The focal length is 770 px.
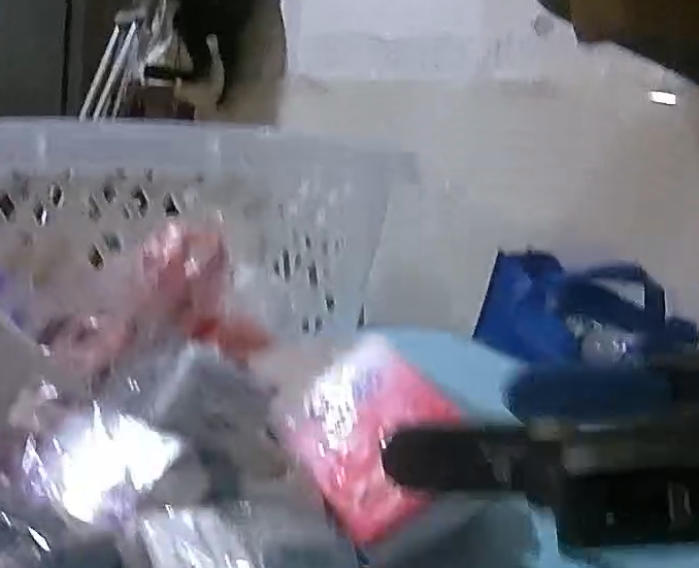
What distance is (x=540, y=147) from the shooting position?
952 millimetres

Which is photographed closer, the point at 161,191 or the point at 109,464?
the point at 109,464

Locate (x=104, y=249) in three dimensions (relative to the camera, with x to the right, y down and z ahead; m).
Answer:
(-0.091, -0.014, 0.278)

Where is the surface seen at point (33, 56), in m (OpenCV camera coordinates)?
(-1.108, -0.873, 2.578)

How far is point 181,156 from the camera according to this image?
272 millimetres

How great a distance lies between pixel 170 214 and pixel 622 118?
70.1cm

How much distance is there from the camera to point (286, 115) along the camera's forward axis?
1.44m

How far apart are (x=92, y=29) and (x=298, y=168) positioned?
8.856ft

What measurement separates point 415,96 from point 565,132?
0.29 m

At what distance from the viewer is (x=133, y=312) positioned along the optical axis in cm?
29.3

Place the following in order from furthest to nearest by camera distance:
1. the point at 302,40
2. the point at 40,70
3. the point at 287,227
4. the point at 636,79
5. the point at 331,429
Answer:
the point at 40,70 → the point at 302,40 → the point at 636,79 → the point at 287,227 → the point at 331,429

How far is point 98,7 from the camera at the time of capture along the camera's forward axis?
8.588ft

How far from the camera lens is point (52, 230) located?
0.27 metres

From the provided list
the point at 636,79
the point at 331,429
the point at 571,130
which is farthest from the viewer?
the point at 571,130

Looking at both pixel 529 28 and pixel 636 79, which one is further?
pixel 529 28

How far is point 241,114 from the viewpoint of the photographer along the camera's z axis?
61.68 inches

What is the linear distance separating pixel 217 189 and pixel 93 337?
0.246 feet

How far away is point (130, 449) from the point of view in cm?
21.3

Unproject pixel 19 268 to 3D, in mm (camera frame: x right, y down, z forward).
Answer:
(-119, -8, 263)

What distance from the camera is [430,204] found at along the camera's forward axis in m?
1.13

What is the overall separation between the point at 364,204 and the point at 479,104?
0.75 metres

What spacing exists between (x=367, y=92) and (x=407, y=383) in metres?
1.03

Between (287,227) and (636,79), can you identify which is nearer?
(287,227)
